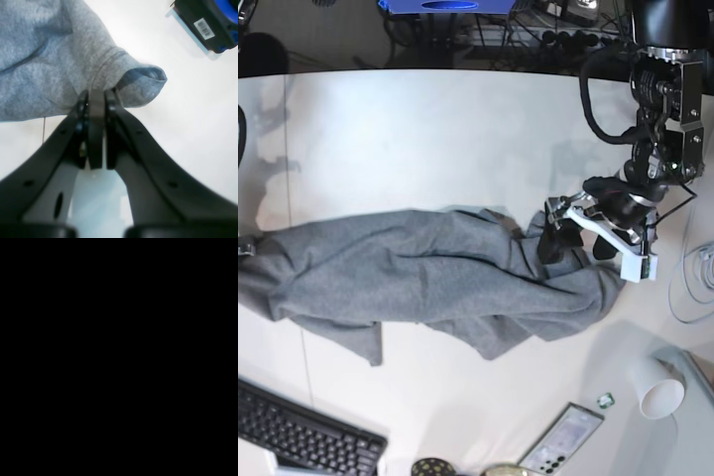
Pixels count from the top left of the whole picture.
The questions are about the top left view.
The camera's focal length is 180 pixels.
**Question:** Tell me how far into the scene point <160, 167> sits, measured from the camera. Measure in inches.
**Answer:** 2.6 inches

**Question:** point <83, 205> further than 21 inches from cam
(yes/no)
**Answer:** no

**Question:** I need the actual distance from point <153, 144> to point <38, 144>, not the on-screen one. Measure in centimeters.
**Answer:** 18.8 centimeters

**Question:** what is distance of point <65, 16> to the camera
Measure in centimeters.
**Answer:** 17.7 centimeters

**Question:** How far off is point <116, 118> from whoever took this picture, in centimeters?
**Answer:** 9.7 centimeters

